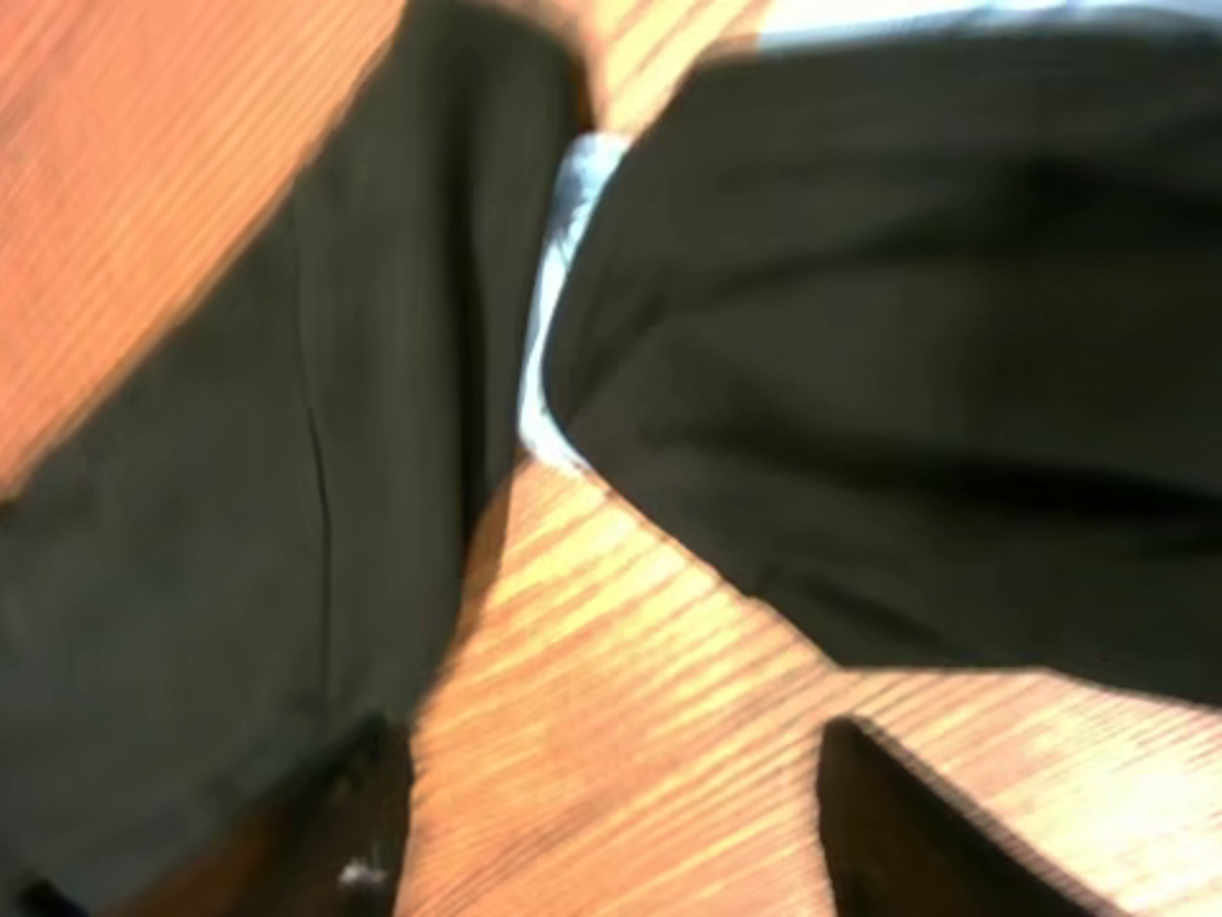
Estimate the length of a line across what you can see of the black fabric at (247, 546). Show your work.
Real size: about 14.6 cm
Edges: (104, 401), (412, 713)
Size in the image = sqrt((412 - 104)^2 + (713 - 401)^2) = 438 px
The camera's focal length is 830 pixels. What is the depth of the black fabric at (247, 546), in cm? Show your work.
Depth = focal length * real size / size in the image = 830 * 14.6 / 438 = 27.7 cm
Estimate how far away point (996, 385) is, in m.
0.188
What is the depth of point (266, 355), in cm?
25.1
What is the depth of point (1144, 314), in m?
0.177
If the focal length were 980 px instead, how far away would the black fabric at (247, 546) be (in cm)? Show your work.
Depth = focal length * real size / size in the image = 980 * 14.6 / 438 = 32.7 cm
